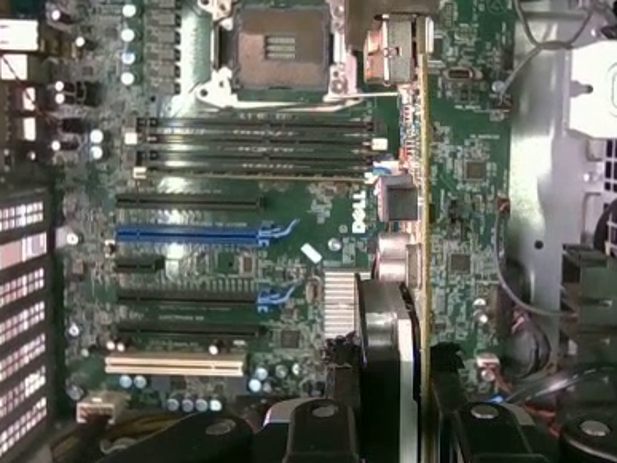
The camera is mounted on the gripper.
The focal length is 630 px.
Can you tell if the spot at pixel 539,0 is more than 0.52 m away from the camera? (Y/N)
N
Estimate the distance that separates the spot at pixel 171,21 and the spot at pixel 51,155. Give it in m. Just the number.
0.112
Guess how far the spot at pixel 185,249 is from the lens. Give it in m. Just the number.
0.404
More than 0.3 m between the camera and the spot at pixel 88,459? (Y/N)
Y
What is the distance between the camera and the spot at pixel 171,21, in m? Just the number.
0.381
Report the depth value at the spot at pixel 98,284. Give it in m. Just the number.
0.413
